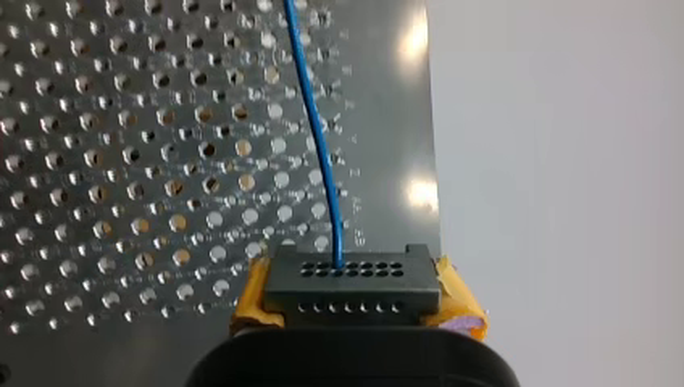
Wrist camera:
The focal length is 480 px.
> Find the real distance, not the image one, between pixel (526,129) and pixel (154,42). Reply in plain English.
About 223mm apart.
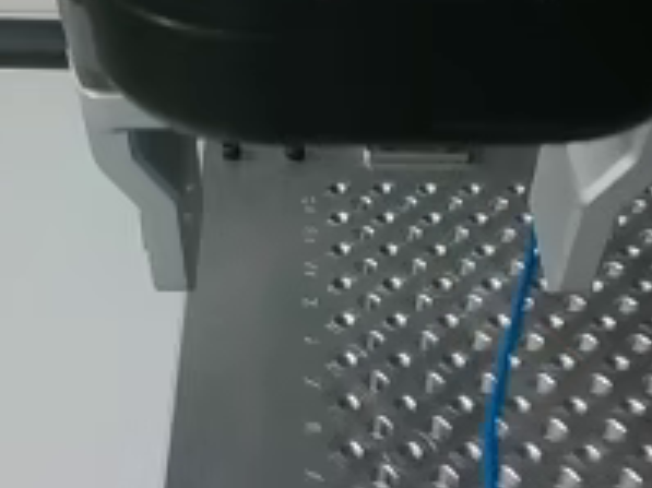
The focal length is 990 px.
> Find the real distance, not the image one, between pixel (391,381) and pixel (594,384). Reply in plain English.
About 75mm apart.
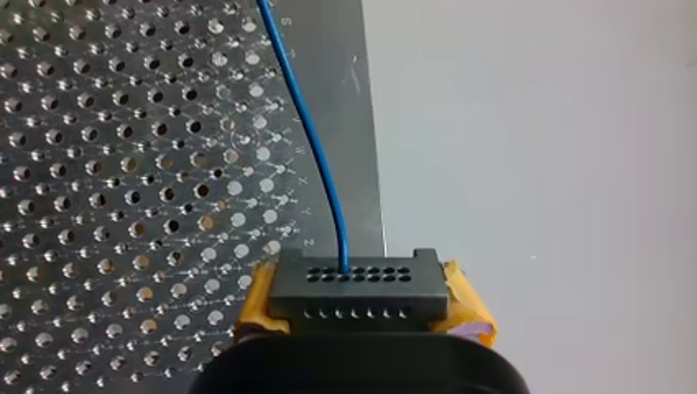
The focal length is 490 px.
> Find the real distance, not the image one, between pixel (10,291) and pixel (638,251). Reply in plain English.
About 412mm apart.
